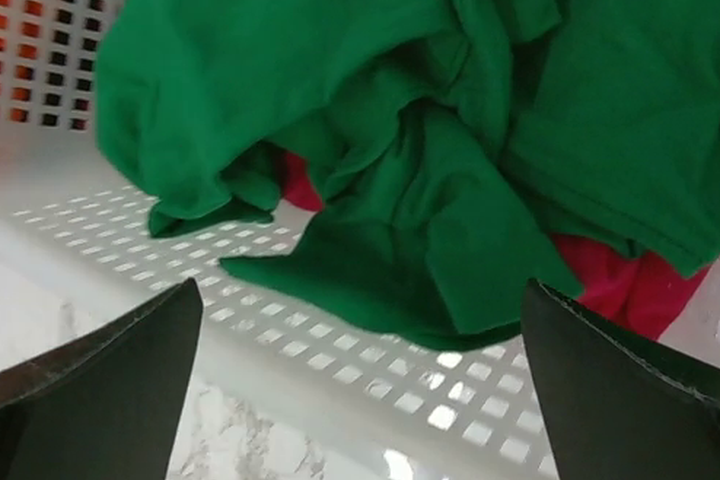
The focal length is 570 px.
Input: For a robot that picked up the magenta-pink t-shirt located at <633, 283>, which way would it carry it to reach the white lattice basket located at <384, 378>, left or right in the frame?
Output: left
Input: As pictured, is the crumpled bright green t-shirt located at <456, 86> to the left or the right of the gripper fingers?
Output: right
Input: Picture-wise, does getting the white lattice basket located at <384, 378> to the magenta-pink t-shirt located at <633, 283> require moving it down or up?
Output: up
